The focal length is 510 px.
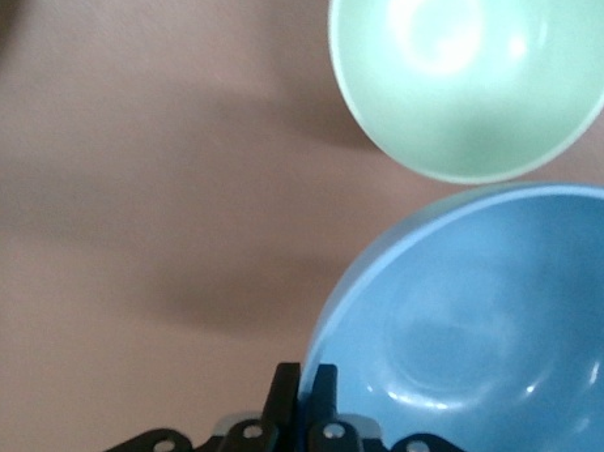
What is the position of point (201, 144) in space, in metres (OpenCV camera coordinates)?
(-0.053, -0.044, 0.276)

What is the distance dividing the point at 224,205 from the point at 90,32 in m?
0.109

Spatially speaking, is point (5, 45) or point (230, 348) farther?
point (230, 348)

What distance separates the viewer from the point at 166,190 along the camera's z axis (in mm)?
283

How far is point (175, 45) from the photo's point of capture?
10.23 inches

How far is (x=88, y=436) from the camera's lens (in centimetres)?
33.3

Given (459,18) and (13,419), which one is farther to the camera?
(13,419)

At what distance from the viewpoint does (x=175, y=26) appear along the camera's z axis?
257 millimetres

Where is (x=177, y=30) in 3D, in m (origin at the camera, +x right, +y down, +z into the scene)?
(-0.062, -0.098, 0.257)

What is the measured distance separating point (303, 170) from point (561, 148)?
0.434 ft

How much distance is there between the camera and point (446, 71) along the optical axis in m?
0.259

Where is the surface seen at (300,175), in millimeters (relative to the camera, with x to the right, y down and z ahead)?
(-1, -28, 284)

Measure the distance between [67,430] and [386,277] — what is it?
26.3cm

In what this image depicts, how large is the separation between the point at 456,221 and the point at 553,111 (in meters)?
0.118

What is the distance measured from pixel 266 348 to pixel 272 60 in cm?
17.1

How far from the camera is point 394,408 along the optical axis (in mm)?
188

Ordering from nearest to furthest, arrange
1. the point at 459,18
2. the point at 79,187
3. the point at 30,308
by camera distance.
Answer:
the point at 459,18, the point at 79,187, the point at 30,308

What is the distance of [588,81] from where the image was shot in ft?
0.745

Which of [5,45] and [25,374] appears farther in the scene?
[25,374]

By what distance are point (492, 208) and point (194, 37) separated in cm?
17.7

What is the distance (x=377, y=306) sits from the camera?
0.576 ft

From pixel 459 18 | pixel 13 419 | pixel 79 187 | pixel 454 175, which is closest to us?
pixel 454 175

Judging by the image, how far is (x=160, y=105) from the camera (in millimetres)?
269
